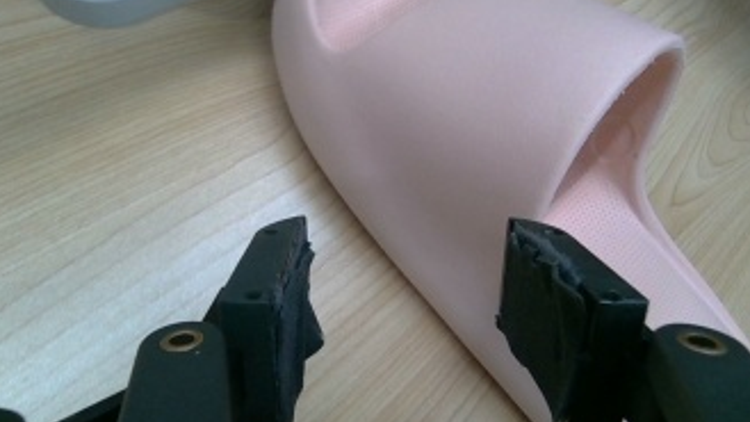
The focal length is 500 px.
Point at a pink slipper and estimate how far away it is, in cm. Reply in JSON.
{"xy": [479, 85], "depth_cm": 14.2}
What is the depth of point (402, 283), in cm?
18.0
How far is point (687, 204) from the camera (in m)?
0.243
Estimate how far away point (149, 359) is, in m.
0.067
